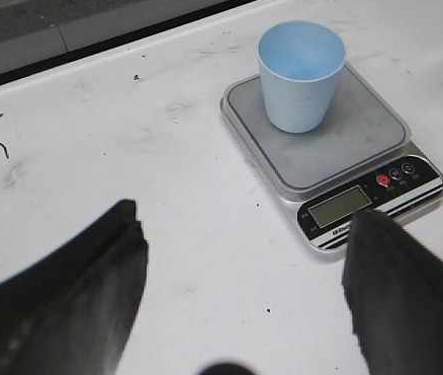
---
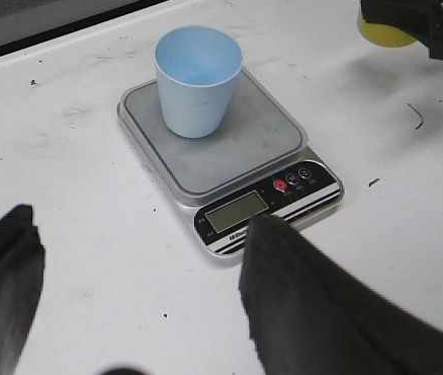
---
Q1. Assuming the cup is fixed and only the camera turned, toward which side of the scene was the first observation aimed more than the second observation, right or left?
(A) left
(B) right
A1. A

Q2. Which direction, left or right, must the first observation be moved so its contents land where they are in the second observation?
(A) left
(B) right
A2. A

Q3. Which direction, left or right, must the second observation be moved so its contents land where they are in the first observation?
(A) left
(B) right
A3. B

